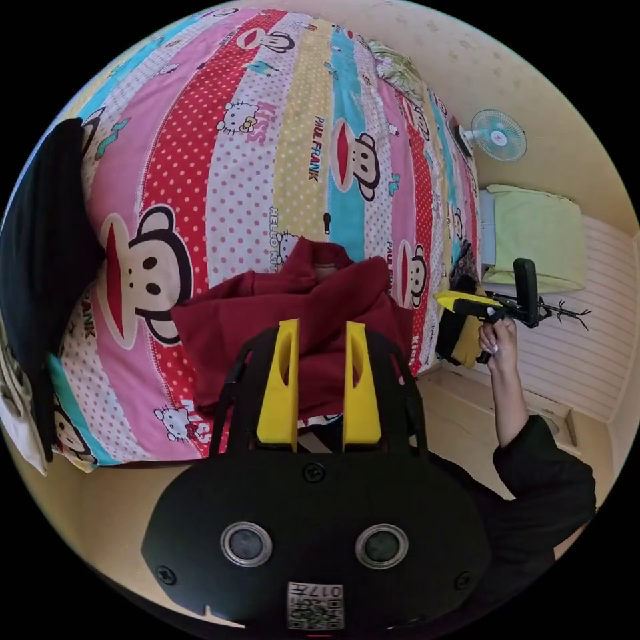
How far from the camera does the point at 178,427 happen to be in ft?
0.797

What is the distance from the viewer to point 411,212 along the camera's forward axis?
457mm

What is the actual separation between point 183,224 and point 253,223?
0.106m

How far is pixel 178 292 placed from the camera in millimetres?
220

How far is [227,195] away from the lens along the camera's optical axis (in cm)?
21.8

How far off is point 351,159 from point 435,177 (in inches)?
17.99

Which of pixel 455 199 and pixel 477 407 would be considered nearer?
pixel 455 199

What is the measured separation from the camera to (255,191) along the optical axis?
0.238m

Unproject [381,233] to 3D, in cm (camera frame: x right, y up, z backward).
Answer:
(14.5, 23.2, -41.9)

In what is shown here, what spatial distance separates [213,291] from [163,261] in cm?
9.2

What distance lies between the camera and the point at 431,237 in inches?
21.06

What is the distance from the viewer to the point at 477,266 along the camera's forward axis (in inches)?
32.85

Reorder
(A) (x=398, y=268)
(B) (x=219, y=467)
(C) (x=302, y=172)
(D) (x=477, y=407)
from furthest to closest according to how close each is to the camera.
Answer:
(D) (x=477, y=407), (A) (x=398, y=268), (C) (x=302, y=172), (B) (x=219, y=467)

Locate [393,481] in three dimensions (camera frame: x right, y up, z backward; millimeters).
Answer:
(21, -47, -43)

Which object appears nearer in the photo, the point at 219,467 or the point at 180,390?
the point at 219,467

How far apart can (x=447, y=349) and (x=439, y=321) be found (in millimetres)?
124

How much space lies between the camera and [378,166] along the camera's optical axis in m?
0.360

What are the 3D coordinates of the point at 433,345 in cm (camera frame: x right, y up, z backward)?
(44.8, -7.5, -68.6)

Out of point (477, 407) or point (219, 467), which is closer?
point (219, 467)

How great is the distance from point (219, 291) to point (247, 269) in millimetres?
56

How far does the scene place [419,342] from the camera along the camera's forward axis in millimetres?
610

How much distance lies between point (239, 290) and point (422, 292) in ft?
1.798

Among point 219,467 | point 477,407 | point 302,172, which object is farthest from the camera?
point 477,407
